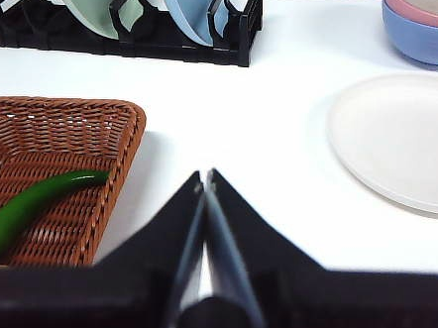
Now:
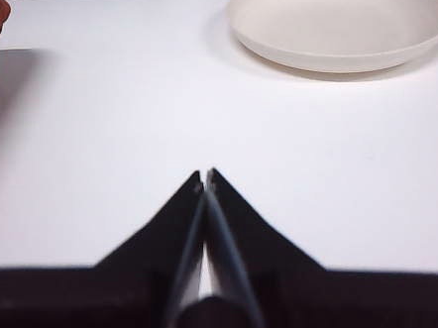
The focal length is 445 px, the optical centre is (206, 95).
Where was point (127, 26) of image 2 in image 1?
[232, 110]
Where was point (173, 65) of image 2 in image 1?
[275, 169]
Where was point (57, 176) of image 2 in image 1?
hidden
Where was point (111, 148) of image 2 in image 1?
hidden
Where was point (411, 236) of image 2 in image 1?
out of view
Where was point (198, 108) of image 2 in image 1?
[298, 228]
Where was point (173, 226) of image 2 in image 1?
on the gripper
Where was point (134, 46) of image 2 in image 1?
[239, 138]
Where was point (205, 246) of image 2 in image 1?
on the gripper
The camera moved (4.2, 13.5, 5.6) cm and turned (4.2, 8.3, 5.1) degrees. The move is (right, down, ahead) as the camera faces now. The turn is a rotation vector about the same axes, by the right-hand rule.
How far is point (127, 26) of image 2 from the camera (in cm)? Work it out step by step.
In image 1: (232, 110)
Lens distortion: small
Corrected for the turn = (232, 110) rotated by (-4.2, -8.3, -5.1) degrees = (170, 143)
Shift in y = 143 - 26 = 117 px
Pixels from centre = 143 - 95 = 48 px
Depth = (focal length * move down - pixels from centre * move ahead) / shift = (445 * 13.5 - 48 * 5.6) / 117 = (6007.5 - 268.8) / 117 = 5738.7 / 117 = 49.0 cm
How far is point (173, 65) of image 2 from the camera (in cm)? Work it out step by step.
In image 1: (275, 169)
Lens distortion: small
Corrected for the turn = (275, 169) rotated by (-4.2, -8.3, -5.1) degrees = (218, 198)
Shift in y = 198 - 65 = 133 px
Pixels from centre = 198 - 95 = 103 px
Depth = (focal length * move down - pixels from centre * move ahead) / shift = (445 * 13.5 - 103 * 5.6) / 133 = (6007.5 - 576.8) / 133 = 5430.7 / 133 = 40.8 cm
